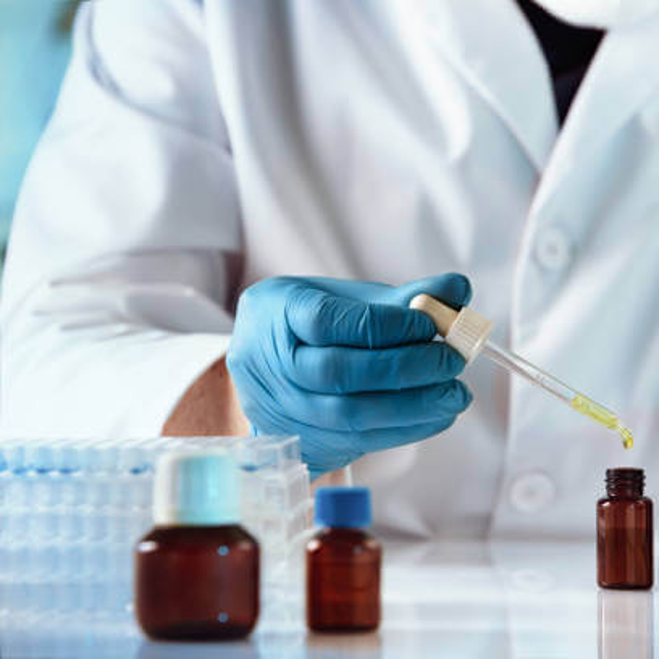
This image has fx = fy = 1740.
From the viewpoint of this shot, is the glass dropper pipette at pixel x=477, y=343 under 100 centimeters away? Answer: Yes.
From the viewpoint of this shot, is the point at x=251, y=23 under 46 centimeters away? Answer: No.
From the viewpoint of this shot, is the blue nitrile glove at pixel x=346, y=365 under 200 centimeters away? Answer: Yes.
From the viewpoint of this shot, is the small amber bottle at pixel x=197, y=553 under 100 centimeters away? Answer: Yes.
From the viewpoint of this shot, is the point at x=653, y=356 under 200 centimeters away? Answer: Yes.
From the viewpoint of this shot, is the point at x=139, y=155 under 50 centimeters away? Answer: No.
